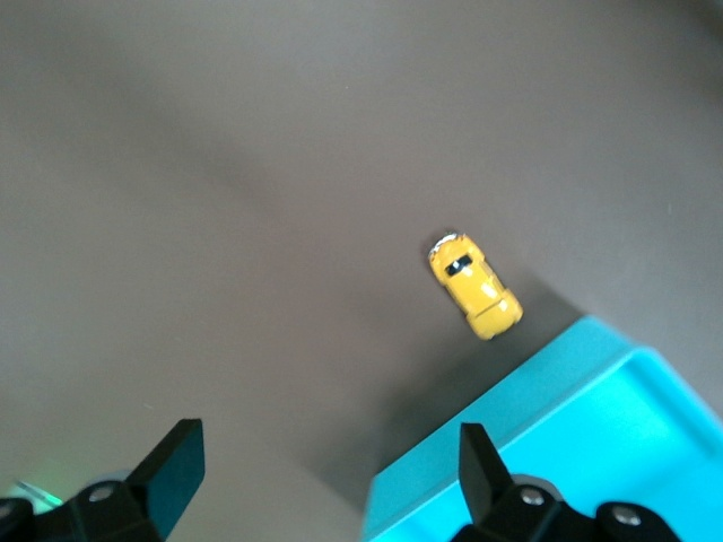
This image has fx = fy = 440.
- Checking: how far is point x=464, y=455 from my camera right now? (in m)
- 0.140 meters
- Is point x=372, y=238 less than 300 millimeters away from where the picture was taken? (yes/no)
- No
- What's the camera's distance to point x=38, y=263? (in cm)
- 45.4 centimeters
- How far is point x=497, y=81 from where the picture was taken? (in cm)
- 38.0 centimeters
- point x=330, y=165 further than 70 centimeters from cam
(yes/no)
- No
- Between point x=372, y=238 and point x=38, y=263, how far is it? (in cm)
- 35.1 centimeters
